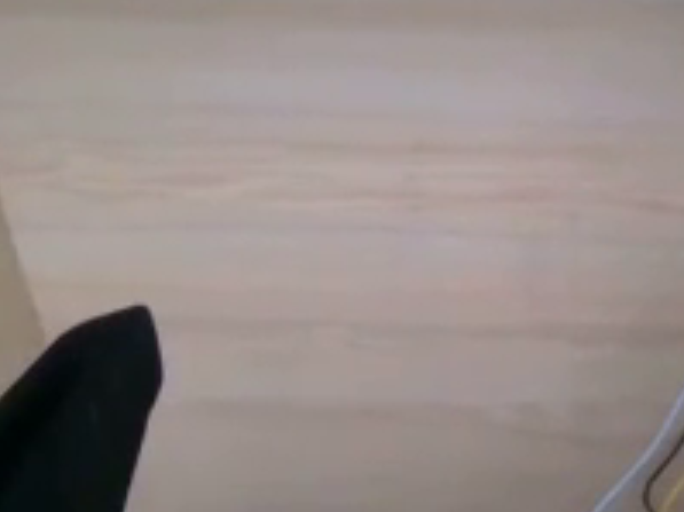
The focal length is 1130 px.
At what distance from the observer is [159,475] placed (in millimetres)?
1199

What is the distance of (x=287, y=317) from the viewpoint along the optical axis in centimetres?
103.4

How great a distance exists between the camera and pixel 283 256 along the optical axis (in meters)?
0.99

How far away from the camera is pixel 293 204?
952mm

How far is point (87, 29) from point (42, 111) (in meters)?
0.08

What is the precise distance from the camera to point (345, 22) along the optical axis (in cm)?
84.8

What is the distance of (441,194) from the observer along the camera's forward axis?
93.6cm

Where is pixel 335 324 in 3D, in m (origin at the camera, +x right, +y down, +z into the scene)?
(-0.004, 0.063, 1.037)

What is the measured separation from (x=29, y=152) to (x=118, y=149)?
6.8 centimetres

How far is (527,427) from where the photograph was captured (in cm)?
111.0

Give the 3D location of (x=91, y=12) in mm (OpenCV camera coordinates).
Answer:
(-168, -165, 859)

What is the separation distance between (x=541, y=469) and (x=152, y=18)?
58.0 cm

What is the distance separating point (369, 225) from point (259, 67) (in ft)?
0.53

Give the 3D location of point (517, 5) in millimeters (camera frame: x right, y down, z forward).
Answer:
(126, -175, 832)

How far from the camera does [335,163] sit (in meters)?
0.92

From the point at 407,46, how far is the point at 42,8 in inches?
9.86

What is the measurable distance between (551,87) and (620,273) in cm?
19.3

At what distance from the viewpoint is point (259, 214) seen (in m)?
0.96
